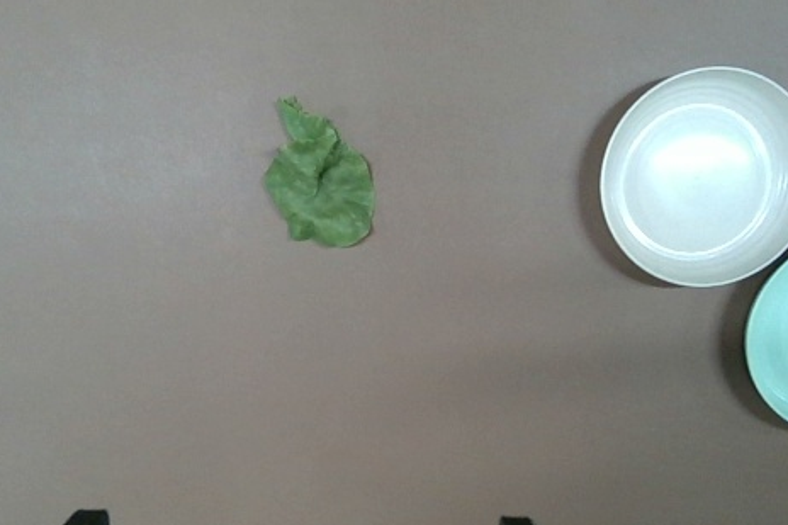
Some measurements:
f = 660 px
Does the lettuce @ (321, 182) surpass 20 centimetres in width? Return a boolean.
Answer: false
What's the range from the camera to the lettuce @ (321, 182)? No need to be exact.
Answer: It's 62 centimetres away.
